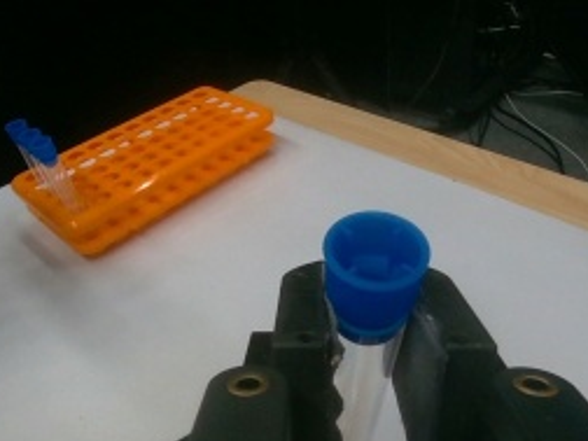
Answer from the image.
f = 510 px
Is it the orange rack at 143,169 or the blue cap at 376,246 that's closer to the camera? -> The blue cap.
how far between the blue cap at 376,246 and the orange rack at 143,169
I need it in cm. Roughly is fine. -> 43 cm.
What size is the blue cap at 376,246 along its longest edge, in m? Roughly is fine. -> 0.02 m.
